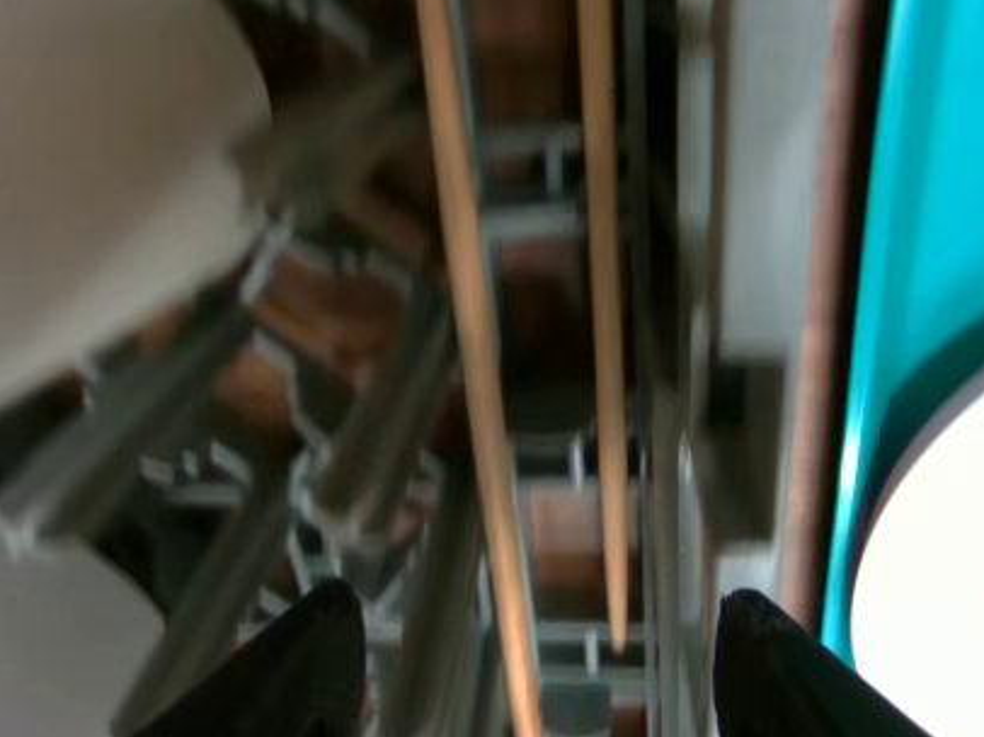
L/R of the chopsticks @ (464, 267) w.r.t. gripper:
left
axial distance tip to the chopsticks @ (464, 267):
0.08 metres
